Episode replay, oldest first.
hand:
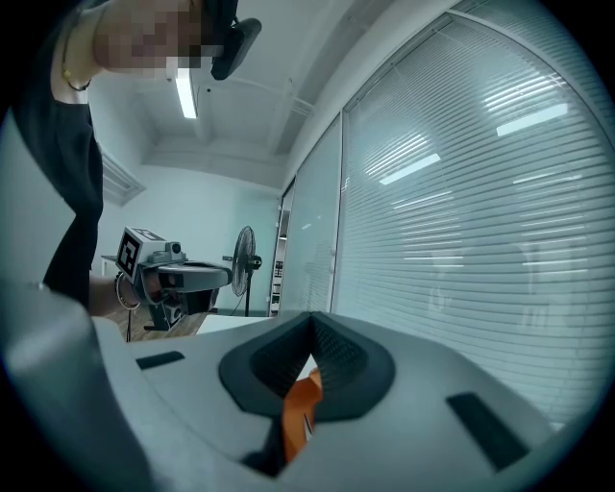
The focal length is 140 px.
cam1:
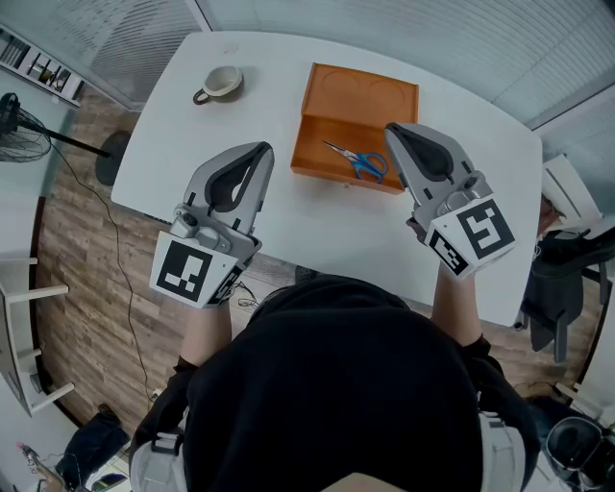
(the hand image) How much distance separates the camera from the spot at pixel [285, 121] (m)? It's roughly 1.94 metres from the lens.
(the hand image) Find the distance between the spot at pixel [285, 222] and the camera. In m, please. The depth is 2.61 metres.
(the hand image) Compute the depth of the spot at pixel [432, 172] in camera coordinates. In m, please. I'd estimate 0.37 metres.
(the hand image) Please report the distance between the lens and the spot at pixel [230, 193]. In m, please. Roughly 2.38 metres.
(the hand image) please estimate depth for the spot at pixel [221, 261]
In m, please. The depth is 2.21 metres.
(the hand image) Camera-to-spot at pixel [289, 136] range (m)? Approximately 2.43 metres.
